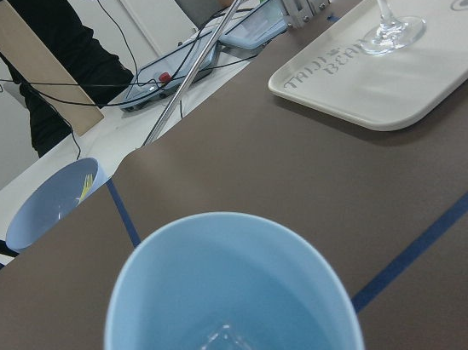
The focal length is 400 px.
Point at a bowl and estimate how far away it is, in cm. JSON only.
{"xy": [55, 197], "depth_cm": 74.0}
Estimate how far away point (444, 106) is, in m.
0.33
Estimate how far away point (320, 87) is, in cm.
45.5
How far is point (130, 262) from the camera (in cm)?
17.3
